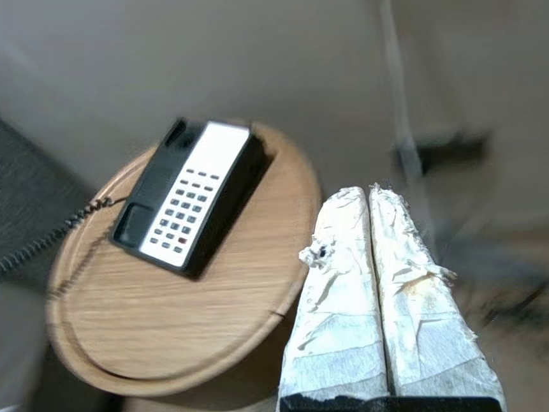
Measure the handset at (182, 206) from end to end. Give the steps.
Physical size ≈ 20.7 cm
Opposite edges: (150, 261), (232, 124)
Apparent size = √((232 - 150)² + (261 - 124)²) = 160 px
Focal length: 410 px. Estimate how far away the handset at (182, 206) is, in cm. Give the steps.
Depth = focal length × physical size / apparent size = 410 × 20.7 / 160 = 53.0 cm
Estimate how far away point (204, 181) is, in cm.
52.4
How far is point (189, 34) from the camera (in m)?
0.592
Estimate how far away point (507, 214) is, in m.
0.939
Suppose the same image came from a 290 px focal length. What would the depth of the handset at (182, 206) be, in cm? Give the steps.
Depth = focal length × physical size / apparent size = 290 × 20.7 / 160 = 37.5 cm
